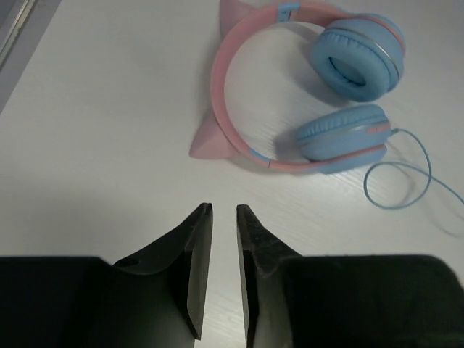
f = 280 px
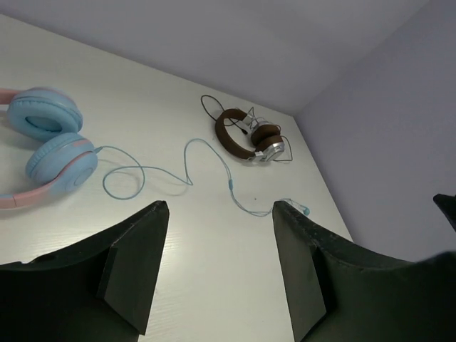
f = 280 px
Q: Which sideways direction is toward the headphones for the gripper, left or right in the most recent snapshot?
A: Left.
